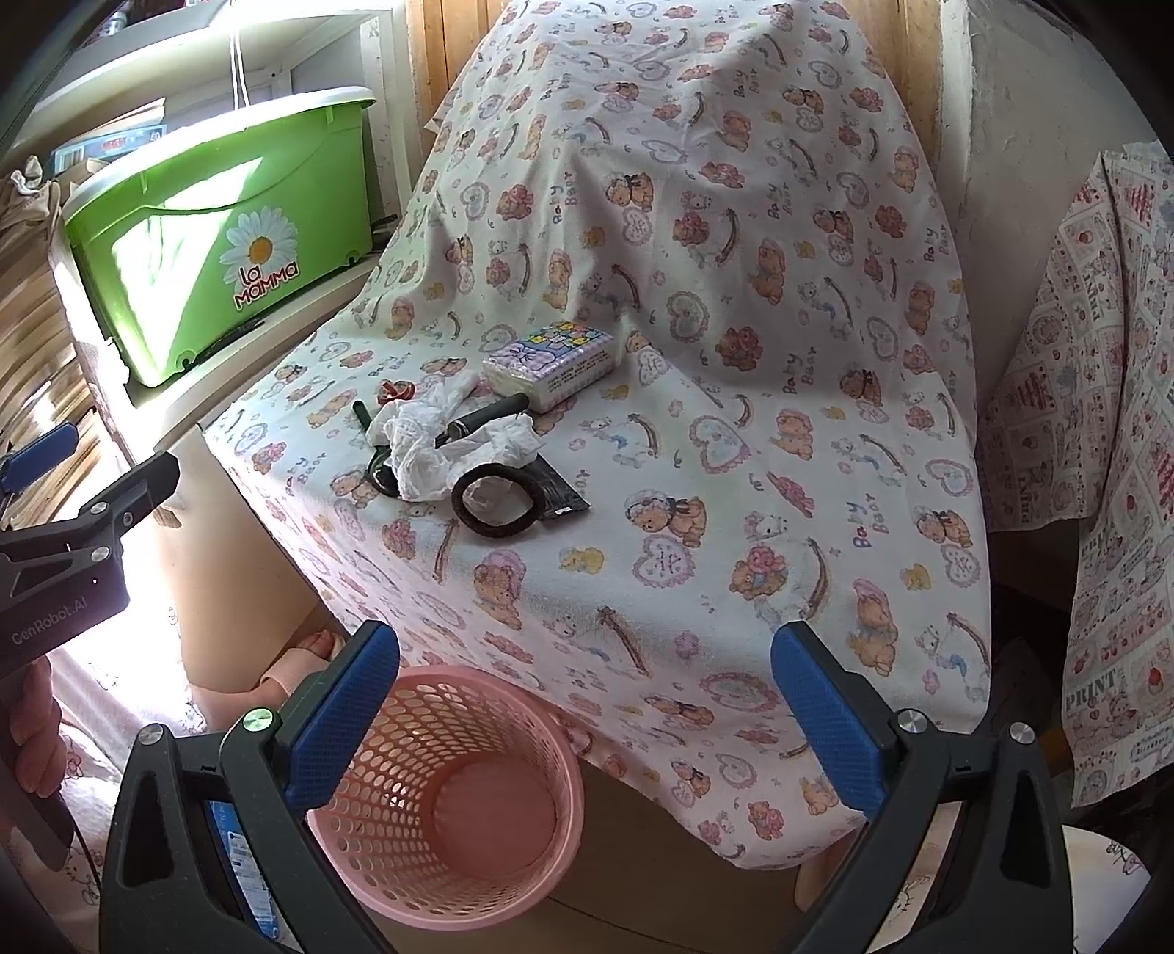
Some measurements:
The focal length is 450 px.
The length of the tissue pack is about 7.8 cm.
The 3D distance between the white tissue @ (425,468) and the pink basket @ (450,823) comes to 47.7 cm.
The depth of the bear-print cloth @ (706,183) is 24.1 cm.
